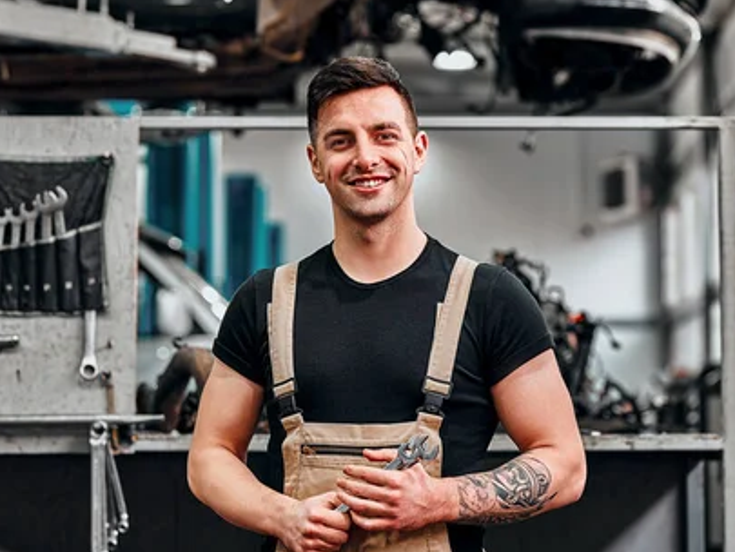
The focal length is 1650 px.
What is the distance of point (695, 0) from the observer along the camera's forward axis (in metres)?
5.59

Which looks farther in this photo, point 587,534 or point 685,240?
point 685,240

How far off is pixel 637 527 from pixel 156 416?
1.30m

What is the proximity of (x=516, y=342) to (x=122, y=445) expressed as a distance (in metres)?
1.63

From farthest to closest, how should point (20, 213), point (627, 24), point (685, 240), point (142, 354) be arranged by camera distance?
point (685, 240) > point (142, 354) > point (627, 24) > point (20, 213)

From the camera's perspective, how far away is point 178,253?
21.6ft

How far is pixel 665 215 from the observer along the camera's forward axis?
2022cm

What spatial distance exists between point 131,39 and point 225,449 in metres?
3.11

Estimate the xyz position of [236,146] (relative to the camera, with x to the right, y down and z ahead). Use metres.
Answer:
(-1.58, -1.57, 19.97)

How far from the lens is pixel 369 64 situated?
2.40 m

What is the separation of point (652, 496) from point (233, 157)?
16.1 metres

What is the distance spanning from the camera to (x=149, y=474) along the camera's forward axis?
413 centimetres

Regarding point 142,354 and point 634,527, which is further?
point 142,354

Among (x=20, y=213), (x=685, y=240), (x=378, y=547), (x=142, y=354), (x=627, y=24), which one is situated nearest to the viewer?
(x=378, y=547)

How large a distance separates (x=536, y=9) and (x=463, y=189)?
49.0 ft

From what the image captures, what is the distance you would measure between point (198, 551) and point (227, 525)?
102mm

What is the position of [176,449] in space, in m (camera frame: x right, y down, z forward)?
(-0.44, 0.40, 3.78)

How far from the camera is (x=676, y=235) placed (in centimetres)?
1968

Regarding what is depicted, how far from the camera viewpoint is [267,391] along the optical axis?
8.16 ft

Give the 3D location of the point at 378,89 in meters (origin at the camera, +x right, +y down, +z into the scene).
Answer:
(0.02, -0.27, 2.39)

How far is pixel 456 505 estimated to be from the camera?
2.33 m

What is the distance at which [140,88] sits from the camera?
650cm

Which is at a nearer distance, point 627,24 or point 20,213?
point 20,213
